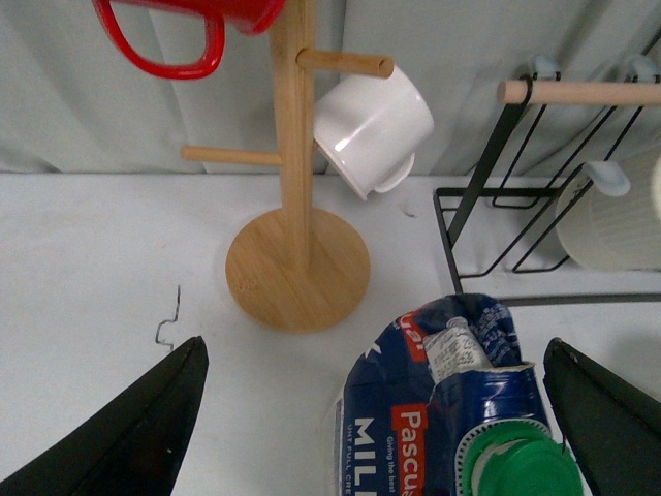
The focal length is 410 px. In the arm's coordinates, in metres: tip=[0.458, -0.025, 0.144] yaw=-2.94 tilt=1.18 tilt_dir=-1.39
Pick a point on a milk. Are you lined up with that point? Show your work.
Milk: pixel (443, 412)
Where the gripper would land, going straight down: (330, 450)
Offset right in the image ≈ 0.027 m
Offset up in the image ≈ -0.007 m (measured in the arm's xy plane; from this camera angle, the point appears above the landing spot)
Image right, in the arm's axes = (cos(yaw), sin(yaw)) = (cos(-2.94), sin(-2.94)) = (-0.980, -0.200)
Image up, in the arm's axes = (-sin(yaw), cos(yaw)) = (0.200, -0.980)
Move = offset right × image right + offset up × image up = 0.027 × (-0.980, -0.200) + (-0.007) × (0.200, -0.980) = (-0.028, 0.001) m
New position = tip + move = (0.458, -0.025) + (-0.028, 0.001) = (0.430, -0.024) m
Distance to move = √((-0.028)² + 0.001²) = 0.028 m
Lined up (within 0.02 m)? 0.028 ≥ 0.02, so no
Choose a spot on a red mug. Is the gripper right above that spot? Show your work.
Red mug: pixel (215, 41)
Where the gripper would land, going straight down: (330, 450)
Offset right in the image ≈ -0.057 m
Offset up in the image ≈ 0.118 m
Image right, in the arm's axes = (cos(yaw), sin(yaw)) = (cos(-2.94), sin(-2.94)) = (-0.980, -0.200)
Image up, in the arm's axes = (-sin(yaw), cos(yaw)) = (0.200, -0.980)
Move = offset right × image right + offset up × image up = -0.057 × (-0.980, -0.200) + 0.118 × (0.200, -0.980) = (0.079, -0.104) m
New position = tip + move = (0.458, -0.025) + (0.079, -0.104) = (0.537, -0.129) m
Distance to move = √(0.079² + (-0.104)²) = 0.131 m
Lined up (within 0.02 m)? 0.131 ≥ 0.02, so no
